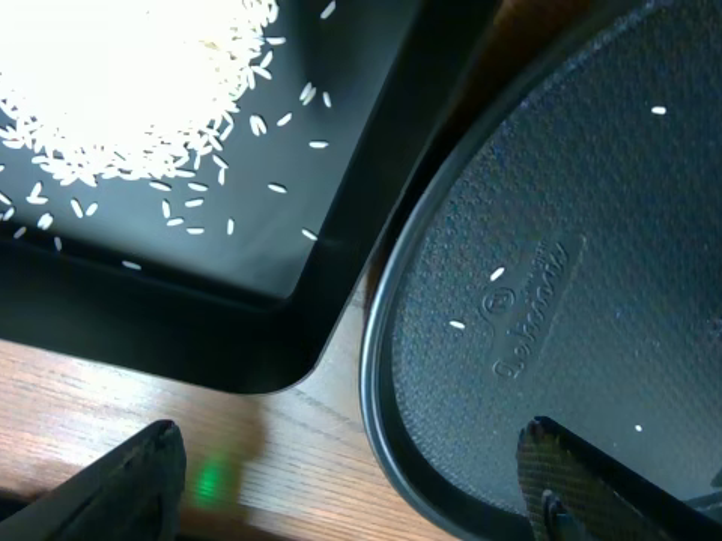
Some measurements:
### Work out which of the surface at (91, 462) and the shallow black tray at (169, 301) is closer to the camera.
the shallow black tray at (169, 301)

### Estimate the real-world distance between the shallow black tray at (169, 301) and the surface at (459, 268). [centimetres] Round it.
approx. 12 cm

### Please tell me the depth of the surface at (500, 164) as seen from the camera. [centimetres] Round it.
approx. 18 cm

### Guess how far the surface at (713, 32) is from the lens. [centimetres] Round it.
approx. 16 cm

